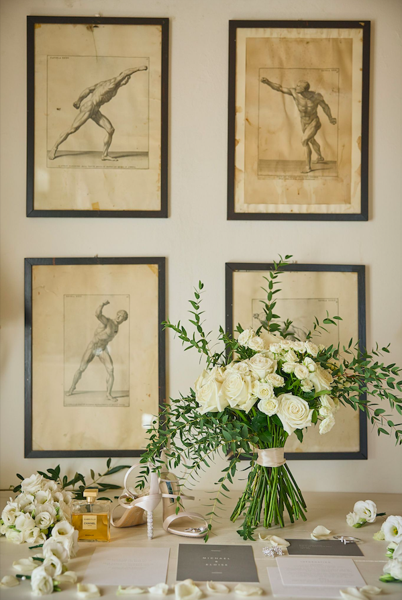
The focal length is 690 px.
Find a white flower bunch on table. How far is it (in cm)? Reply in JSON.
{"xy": [272, 384], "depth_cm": 118.6}
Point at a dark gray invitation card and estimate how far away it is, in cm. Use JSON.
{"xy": [216, 563], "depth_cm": 115.2}
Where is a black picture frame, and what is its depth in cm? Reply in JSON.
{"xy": [163, 133], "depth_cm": 144.3}
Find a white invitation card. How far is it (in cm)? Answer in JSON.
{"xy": [127, 566], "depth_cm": 114.2}
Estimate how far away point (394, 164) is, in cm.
145.8
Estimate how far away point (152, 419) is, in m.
1.44
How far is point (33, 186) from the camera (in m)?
1.44
